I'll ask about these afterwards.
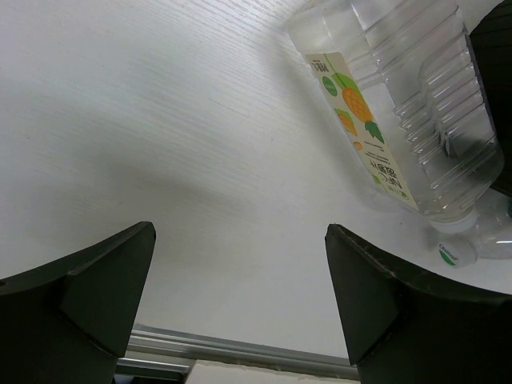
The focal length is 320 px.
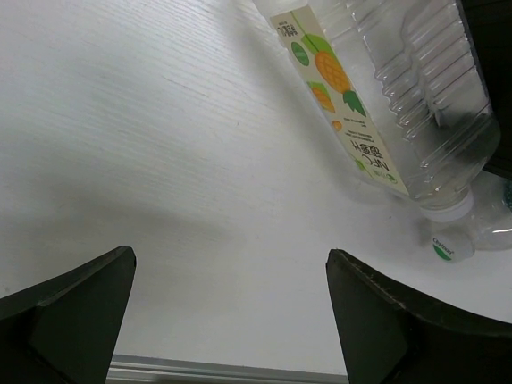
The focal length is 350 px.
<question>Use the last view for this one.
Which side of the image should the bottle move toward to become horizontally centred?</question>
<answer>Left.</answer>
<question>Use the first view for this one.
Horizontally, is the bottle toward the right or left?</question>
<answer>Right.</answer>
